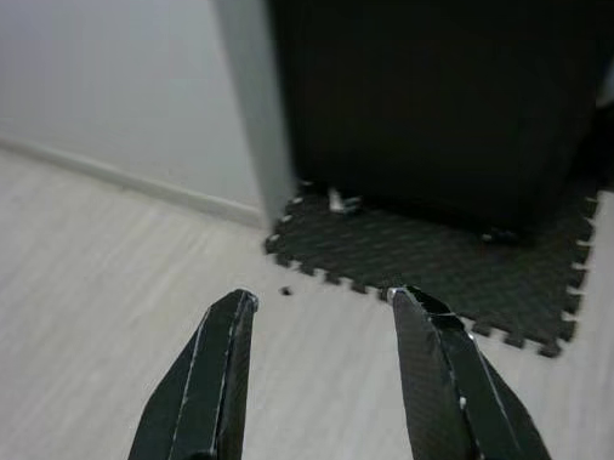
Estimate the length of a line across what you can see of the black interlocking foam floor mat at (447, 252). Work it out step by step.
Real size ≈ 56.9 cm
Edges: (281, 219), (583, 279)
Apparent size = sqrt((583 - 281)^2 + (279 - 219)^2) = 308 px
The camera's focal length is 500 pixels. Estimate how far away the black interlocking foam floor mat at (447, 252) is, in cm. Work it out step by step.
Distance = focal length * real size / apparent size = 500 * 56.9 / 308 = 92.4 cm
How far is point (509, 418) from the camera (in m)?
0.070
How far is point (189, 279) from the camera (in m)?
1.017
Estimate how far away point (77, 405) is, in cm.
88.7
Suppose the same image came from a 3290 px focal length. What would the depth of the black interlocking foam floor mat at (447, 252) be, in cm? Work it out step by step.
Distance = focal length * real size / apparent size = 3290 * 56.9 / 308 = 607.8 cm
